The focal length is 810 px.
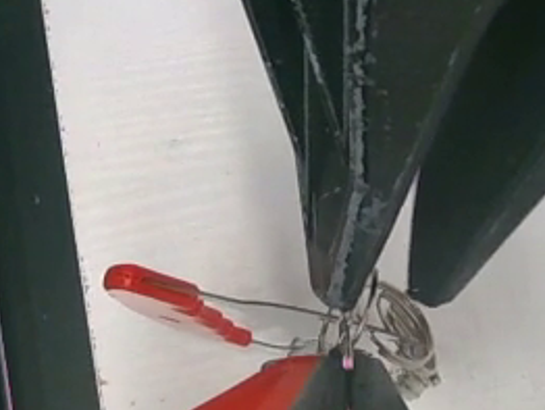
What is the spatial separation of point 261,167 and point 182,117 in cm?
3.8

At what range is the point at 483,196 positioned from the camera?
133 mm

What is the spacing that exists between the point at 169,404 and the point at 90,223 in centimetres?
7.8

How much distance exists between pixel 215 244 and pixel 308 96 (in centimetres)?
18.5

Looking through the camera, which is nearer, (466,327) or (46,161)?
(466,327)

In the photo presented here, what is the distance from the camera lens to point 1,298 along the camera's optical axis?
0.324 metres

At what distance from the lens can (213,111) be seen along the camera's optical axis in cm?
33.9

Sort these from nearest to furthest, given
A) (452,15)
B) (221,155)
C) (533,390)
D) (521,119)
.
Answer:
(452,15), (521,119), (533,390), (221,155)

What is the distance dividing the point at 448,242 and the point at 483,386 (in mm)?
186

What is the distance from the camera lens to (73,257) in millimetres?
328

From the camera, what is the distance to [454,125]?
5.23 inches

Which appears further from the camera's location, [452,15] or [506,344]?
[506,344]

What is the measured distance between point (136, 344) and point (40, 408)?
0.043 meters

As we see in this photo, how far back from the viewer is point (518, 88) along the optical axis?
118 millimetres

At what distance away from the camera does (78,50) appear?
1.136 ft

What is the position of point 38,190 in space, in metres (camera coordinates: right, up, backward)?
(-0.092, 0.005, -0.334)

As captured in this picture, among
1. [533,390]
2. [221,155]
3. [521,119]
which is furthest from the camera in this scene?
[221,155]

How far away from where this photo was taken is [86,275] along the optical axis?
1.061 ft

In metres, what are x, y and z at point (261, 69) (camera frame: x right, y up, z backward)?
(-0.004, 0.055, -0.343)

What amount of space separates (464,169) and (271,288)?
19.4cm

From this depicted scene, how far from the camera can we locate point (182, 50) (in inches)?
13.61

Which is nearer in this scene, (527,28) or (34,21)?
(527,28)

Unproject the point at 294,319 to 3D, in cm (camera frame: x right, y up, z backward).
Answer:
(0.9, -4.5, -31.8)
